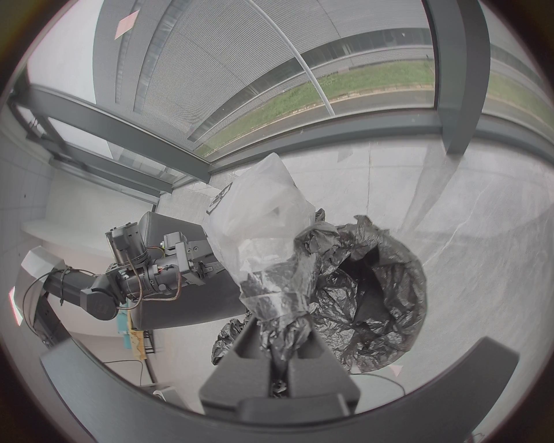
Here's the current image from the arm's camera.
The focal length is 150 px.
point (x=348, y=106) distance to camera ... 42.1 centimetres
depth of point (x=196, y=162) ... 102.4 centimetres
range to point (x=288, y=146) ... 63.8 centimetres
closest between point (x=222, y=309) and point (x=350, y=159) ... point (x=222, y=309)
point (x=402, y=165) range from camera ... 37.2 centimetres
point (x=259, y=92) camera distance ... 44.1 centimetres
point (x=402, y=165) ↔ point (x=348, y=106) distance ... 27.6 centimetres
